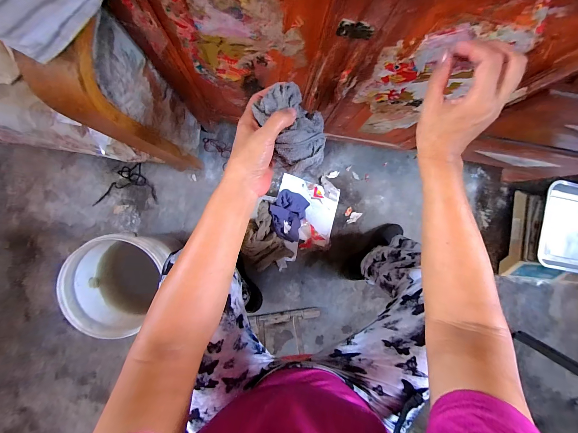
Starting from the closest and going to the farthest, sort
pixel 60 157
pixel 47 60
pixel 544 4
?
pixel 544 4 → pixel 47 60 → pixel 60 157

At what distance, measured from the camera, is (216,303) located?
328 millimetres

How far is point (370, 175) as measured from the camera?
88.9 cm

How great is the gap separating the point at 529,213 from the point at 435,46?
82.7 cm

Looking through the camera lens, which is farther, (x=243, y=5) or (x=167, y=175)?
(x=167, y=175)

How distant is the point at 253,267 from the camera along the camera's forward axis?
32.95 inches

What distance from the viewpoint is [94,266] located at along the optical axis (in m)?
0.675

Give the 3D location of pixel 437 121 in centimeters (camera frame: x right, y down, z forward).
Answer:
(18.2, -11.7, 30.5)

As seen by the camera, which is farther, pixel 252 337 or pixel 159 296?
pixel 252 337

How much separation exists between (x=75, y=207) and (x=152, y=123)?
56.6 cm

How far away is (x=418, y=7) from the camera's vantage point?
25.8 cm

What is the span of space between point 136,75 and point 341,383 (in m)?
0.645

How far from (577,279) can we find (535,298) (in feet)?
0.531

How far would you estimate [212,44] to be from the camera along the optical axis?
1.203ft

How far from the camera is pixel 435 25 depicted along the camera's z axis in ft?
0.909

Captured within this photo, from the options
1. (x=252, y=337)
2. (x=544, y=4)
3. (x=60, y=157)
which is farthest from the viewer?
(x=60, y=157)

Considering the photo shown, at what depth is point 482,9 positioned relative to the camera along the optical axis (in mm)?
252

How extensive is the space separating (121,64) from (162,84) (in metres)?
0.120

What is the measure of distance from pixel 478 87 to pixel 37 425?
4.550 ft

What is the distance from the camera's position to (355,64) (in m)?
0.350

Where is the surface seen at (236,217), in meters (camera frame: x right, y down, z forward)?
(-0.068, 0.001, 0.323)

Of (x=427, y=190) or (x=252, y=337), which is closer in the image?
(x=427, y=190)

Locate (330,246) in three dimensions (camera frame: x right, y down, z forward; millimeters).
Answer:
(146, 105, 874)
